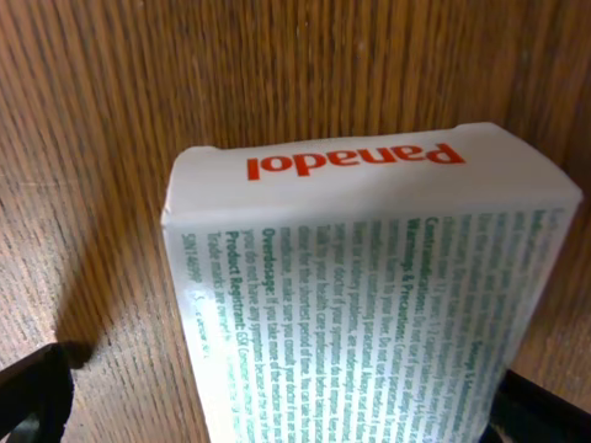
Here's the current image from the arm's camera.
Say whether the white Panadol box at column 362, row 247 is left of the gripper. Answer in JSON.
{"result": false}

